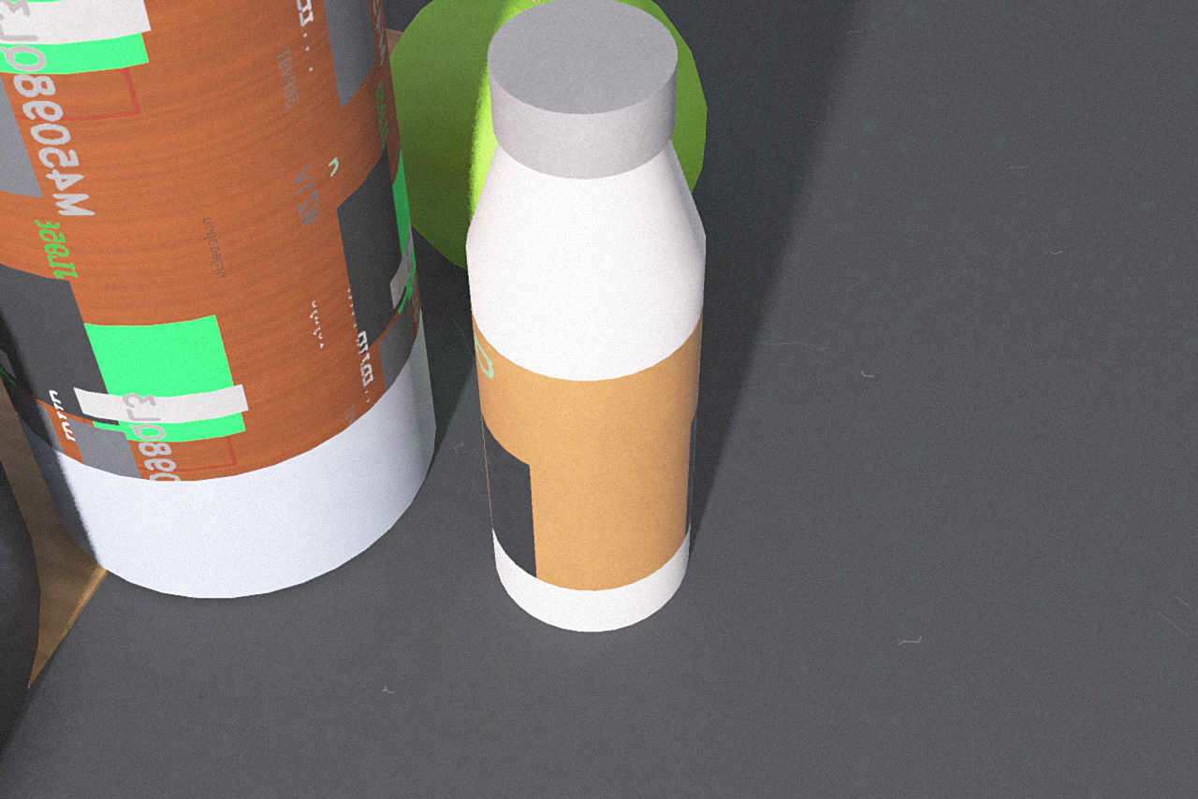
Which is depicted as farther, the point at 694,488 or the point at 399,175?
the point at 694,488

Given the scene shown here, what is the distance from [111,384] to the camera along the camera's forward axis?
299 millimetres

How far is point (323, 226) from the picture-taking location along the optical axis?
291mm

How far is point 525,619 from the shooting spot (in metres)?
0.347

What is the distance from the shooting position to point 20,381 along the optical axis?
1.028ft

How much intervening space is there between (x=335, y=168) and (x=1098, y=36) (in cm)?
28.0

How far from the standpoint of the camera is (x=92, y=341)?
11.46 inches

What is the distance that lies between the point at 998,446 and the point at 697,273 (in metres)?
0.124

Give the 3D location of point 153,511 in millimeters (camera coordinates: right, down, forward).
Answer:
(-89, 22, 328)

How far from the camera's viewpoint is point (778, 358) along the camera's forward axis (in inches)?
15.59

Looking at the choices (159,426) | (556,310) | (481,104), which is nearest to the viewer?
(556,310)

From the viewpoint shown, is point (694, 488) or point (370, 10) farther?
point (694, 488)

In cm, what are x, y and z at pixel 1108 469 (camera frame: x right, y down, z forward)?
(11.5, 1.6, 37.3)

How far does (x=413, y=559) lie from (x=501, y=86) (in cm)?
13.5

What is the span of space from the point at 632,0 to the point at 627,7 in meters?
0.115

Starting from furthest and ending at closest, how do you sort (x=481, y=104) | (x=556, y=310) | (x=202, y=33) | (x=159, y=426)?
(x=481, y=104)
(x=159, y=426)
(x=556, y=310)
(x=202, y=33)

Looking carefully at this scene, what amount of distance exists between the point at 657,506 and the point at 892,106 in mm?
186

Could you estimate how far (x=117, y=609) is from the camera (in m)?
0.350

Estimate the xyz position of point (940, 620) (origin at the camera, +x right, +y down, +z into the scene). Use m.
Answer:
(0.072, 0.047, 0.346)

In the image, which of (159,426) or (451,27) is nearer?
(159,426)

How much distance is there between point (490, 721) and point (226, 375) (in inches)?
3.50

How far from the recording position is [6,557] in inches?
12.75

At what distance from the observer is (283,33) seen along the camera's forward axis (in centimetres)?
25.9
